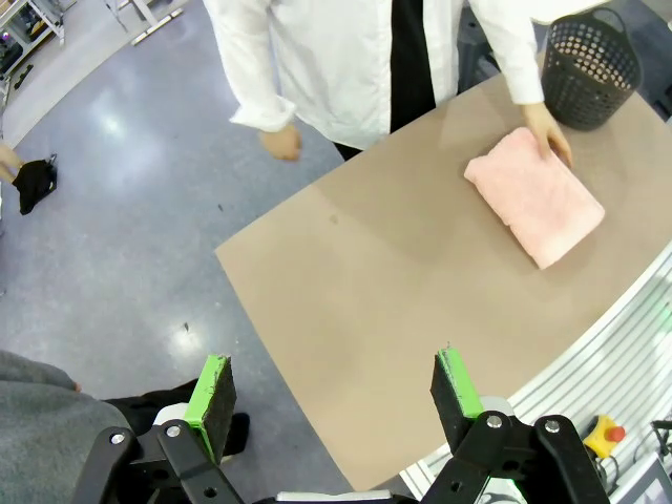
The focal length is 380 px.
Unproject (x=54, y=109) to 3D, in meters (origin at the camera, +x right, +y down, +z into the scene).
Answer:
(-2.432, -1.283, 2.479)

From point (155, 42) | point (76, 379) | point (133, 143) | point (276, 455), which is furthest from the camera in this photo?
point (155, 42)

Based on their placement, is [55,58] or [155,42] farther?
[55,58]

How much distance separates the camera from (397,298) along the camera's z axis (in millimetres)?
729

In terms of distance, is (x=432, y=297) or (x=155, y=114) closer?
(x=432, y=297)

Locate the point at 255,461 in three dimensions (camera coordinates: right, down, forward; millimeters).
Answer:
(-352, 903, 1502)

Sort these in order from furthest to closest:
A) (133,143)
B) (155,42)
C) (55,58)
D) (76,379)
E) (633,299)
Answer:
(55,58), (155,42), (133,143), (76,379), (633,299)

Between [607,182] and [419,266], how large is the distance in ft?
1.670

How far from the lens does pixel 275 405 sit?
1560 mm

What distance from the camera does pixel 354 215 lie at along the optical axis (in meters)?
0.792

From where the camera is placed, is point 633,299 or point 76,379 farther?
point 76,379

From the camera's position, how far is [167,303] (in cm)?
177.1

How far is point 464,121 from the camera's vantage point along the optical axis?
2.686 ft

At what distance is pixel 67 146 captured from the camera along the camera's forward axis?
2275 millimetres

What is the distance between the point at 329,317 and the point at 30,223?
8.620 feet

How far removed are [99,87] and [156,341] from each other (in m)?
2.146

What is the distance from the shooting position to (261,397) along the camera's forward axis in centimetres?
157.8

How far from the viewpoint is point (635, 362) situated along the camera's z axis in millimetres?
716

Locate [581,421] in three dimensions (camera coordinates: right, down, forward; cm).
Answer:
(58.2, 38.7, 70.9)

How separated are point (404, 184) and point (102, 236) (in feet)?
6.295

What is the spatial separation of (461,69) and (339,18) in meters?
1.331

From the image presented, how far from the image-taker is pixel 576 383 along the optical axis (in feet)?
2.418

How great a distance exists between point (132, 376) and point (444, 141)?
5.858 feet
